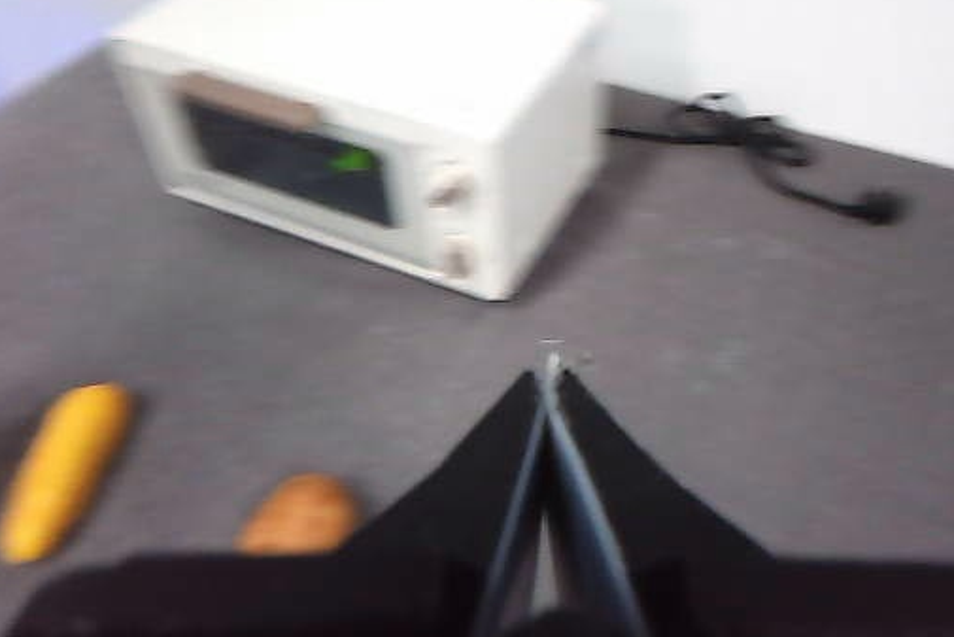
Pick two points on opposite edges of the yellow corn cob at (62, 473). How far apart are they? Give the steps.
Physical size ~ 5.3 cm
Opposite edges: (27, 455), (96, 490)
Size in pixels = sqrt((96 - 27)**2 + (490 - 455)**2) = 77 px
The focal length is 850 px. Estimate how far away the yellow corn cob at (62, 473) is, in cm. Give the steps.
Depth = focal length * physical size / size in pixels = 850 * 5.3 / 77 = 58.5 cm
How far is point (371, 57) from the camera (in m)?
0.669
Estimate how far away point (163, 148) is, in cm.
78.7
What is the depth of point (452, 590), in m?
0.061
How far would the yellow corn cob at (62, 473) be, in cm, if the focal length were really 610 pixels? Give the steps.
Depth = focal length * physical size / size in pixels = 610 * 5.3 / 77 = 42.0 cm
